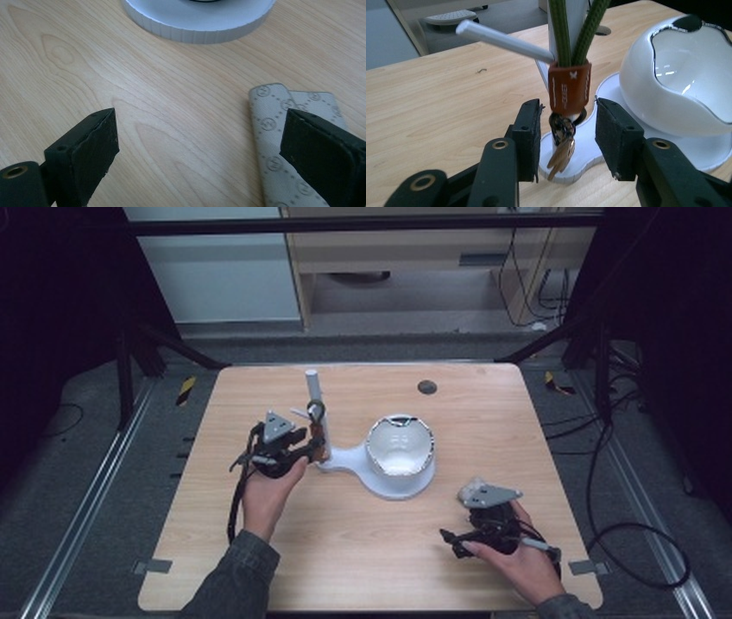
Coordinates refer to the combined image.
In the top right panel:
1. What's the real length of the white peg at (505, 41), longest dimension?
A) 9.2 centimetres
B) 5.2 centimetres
B
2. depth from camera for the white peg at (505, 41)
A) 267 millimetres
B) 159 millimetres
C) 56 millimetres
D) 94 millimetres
D
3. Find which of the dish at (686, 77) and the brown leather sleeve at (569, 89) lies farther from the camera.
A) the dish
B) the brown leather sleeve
A
